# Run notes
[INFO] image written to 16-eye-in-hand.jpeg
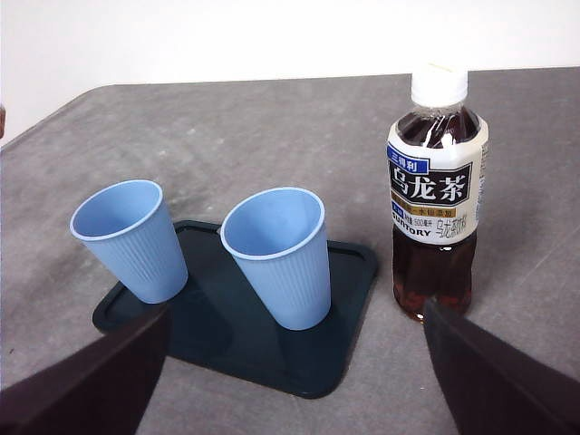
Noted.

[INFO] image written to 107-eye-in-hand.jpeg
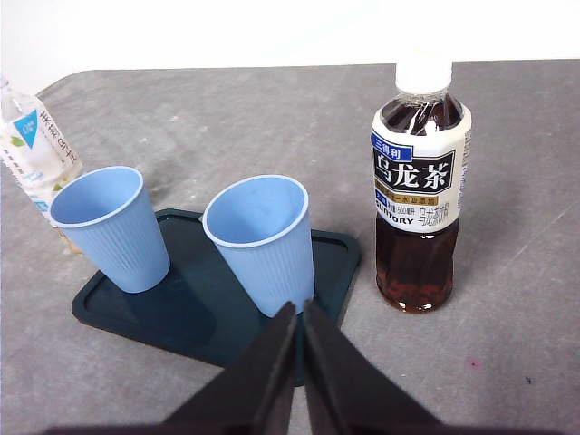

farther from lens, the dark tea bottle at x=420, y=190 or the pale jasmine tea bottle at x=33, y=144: pale jasmine tea bottle
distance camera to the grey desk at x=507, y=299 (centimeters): 34
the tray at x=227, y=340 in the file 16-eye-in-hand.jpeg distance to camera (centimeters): 36
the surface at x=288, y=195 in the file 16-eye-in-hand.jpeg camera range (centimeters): 34
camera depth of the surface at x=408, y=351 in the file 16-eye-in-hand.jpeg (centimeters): 33
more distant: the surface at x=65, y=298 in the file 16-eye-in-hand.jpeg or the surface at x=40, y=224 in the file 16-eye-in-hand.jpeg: surface at x=40, y=224 in the file 16-eye-in-hand.jpeg
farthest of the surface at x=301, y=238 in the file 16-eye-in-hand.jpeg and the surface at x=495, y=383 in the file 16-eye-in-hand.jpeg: surface at x=301, y=238 in the file 16-eye-in-hand.jpeg
